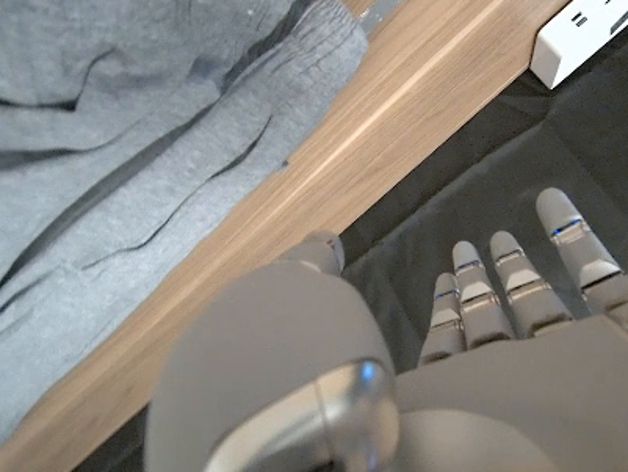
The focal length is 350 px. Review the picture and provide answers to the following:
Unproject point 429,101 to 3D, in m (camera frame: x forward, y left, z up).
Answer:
(0.396, -0.136, 0.144)

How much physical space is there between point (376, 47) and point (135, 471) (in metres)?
0.71

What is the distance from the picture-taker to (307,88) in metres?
0.22

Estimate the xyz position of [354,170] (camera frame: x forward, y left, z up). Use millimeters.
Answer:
(427, -52, 73)

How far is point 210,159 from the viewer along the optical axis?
0.766ft

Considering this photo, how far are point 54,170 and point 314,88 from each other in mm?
145

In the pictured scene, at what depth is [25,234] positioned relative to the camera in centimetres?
24.9

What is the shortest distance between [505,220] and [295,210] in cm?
27.7

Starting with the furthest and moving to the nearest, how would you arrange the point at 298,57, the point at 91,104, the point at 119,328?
the point at 119,328 > the point at 298,57 > the point at 91,104

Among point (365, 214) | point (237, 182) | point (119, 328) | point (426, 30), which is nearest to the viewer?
point (237, 182)

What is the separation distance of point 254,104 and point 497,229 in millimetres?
358

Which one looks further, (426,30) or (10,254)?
(426,30)

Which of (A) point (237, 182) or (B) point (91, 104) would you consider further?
(A) point (237, 182)

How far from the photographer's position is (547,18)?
1.272 ft

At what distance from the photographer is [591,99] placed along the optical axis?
0.41 metres

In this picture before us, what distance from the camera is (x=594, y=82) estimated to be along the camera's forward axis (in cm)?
41.4

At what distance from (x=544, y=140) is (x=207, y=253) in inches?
17.51

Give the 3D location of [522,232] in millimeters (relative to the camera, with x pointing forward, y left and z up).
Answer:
(418, -276, 5)

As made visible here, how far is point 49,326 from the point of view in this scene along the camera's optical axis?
0.977ft

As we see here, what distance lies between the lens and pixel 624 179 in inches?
14.64

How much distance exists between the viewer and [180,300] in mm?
448

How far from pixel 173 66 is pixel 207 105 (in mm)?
26

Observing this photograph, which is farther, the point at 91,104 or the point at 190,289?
the point at 190,289
